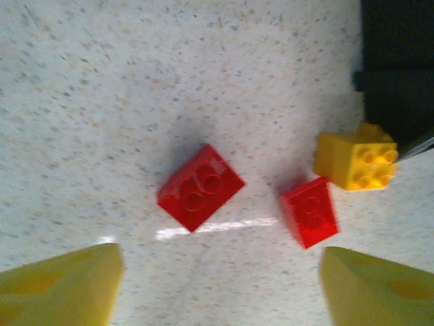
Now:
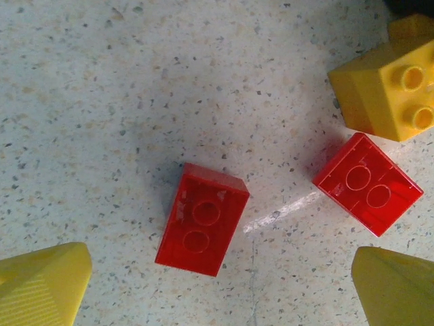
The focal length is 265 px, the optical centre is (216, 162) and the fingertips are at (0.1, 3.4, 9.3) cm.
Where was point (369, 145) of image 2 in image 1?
[326, 187]
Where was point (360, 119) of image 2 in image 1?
[326, 169]
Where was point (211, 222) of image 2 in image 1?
[211, 192]
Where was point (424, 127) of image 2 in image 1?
[362, 187]
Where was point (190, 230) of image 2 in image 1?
[193, 191]
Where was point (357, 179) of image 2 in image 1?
[309, 206]
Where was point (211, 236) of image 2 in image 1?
[204, 203]
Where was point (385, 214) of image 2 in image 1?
[314, 236]
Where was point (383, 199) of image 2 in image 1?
[317, 226]
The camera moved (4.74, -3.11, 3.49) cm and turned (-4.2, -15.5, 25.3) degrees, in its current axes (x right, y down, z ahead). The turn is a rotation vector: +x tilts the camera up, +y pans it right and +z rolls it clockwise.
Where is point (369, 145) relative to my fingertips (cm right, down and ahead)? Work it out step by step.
In image 1: (326, 187)
Lens distortion: small
Corrected for the turn = (326, 187) rotated by (4.2, 15.5, -25.3) degrees = (417, 95)
Shift in y = 95 - 145 = -50 px
Pixels from centre = 95 - 162 = -67 px
Depth = (focal length * move down - pixels from centre * move ahead) / shift = (265 * (-3.11) - (-67) * 3.49) / (-50) = (-824.15 - (-233.83)) / (-50) = -590.32 / (-50) = 11.8 cm
Right of the camera = (x - centre x) * depth / focal length = (369 - 216) * 11.8 / 265 = 6.8 cm
Down from the camera = (y - centre y) * depth / focal length = (145 - 162) * 11.8 / 265 = -0.8 cm
Offset = (right, down, depth) - fingertips = (6.8, -0.8, 11.8) - (0.1, 3.4, 9.3) = (6.7, -4.2, 2.5) cm
Would closing now pinch that exact spot? no
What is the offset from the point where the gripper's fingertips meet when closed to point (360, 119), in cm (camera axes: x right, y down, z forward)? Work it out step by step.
In image 1: (326, 169)
Lens distortion: small
Corrected for the turn = (326, 169) rotated by (4.2, 15.5, -25.3) degrees = (408, 76)
Shift in x = 408 - 360 = 48 px
Pixels from centre = 408 - 216 = 192 px
Depth = (focal length * move right - pixels from centre * move ahead) / shift = (265 * 4.74 - 192 * 3.49) / 48 = (1256.1 - 670.08) / 48 = 586.02 / 48 = 12.2 cm
Right of the camera = (x - centre x) * depth / focal length = (360 - 216) * 12.2 / 265 = 6.6 cm
Down from the camera = (y - centre y) * depth / focal length = (119 - 162) * 12.2 / 265 = -2.0 cm
Offset = (right, down, depth) - fingertips = (6.6, -2.0, 12.2) - (0.1, 3.4, 9.3) = (6.5, -5.4, 2.9) cm
Would closing now pinch that exact spot? no
